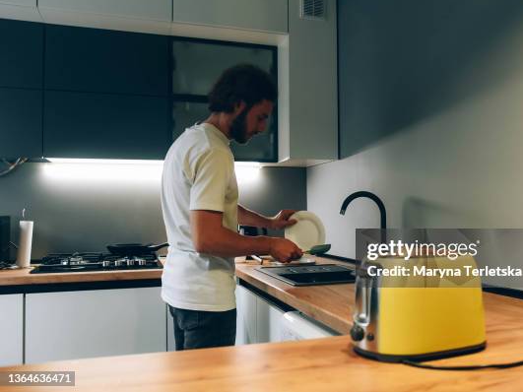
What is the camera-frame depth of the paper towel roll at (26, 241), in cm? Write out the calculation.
Edge pixels: (26, 220), (23, 268)
Actual size across the line of sight ~ 22.8 cm
Apparent size = sqrt((26 - 23)**2 + (268 - 220)**2) = 48 px
Focal length ~ 490 px
Distance = focal length * actual size / apparent size = 490 * 22.8 / 48 = 232.8 cm
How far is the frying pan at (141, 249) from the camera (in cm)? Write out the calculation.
Edge pixels: (106, 248), (167, 246)
Actual size across the line of sight ~ 31.5 cm
Apparent size = sqrt((167 - 106)**2 + (248 - 246)**2) = 61 px
Distance = focal length * actual size / apparent size = 490 * 31.5 / 61 = 253.0 cm
